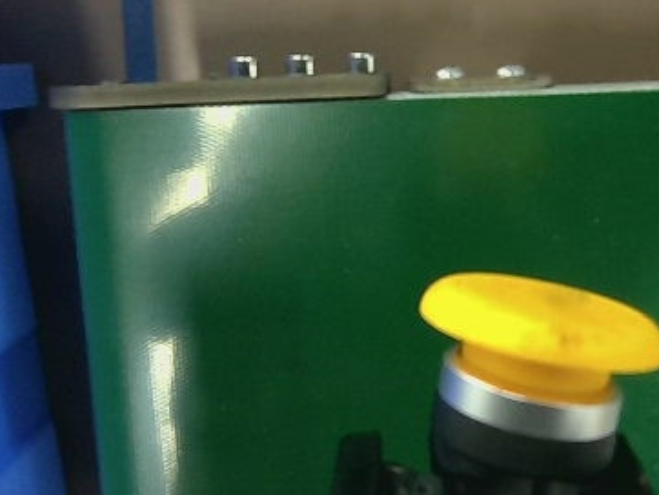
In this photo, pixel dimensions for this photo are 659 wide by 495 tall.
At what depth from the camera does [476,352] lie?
13.5cm

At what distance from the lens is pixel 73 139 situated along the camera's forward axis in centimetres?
20.5

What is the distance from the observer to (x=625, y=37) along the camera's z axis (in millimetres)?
250

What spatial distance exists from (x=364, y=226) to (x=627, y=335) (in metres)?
0.083

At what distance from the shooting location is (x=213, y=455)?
21.8cm

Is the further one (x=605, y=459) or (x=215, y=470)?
(x=215, y=470)

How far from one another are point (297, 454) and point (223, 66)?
12.3cm

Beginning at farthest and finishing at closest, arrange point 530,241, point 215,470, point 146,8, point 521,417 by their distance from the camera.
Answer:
point 146,8
point 215,470
point 530,241
point 521,417

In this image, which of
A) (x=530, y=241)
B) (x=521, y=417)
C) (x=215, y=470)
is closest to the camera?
(x=521, y=417)

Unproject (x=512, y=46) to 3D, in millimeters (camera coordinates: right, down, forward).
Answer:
(57, -63, 255)

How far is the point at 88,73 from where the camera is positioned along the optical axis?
0.273 metres

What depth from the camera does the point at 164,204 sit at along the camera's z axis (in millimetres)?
206

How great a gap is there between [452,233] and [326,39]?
0.094 meters

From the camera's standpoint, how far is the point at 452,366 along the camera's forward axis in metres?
0.136

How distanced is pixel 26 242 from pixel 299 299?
120mm

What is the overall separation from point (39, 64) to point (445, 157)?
14.8 cm

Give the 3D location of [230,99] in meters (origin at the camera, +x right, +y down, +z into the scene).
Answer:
(-0.023, -0.035, 0.198)

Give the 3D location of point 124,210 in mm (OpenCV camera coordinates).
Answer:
(-48, -9, 207)

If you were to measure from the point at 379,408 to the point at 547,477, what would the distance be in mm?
85

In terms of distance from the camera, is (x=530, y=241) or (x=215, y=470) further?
(x=215, y=470)

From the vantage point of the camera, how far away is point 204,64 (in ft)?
0.881

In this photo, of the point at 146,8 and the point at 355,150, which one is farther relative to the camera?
the point at 146,8

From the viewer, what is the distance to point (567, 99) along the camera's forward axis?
0.189 meters
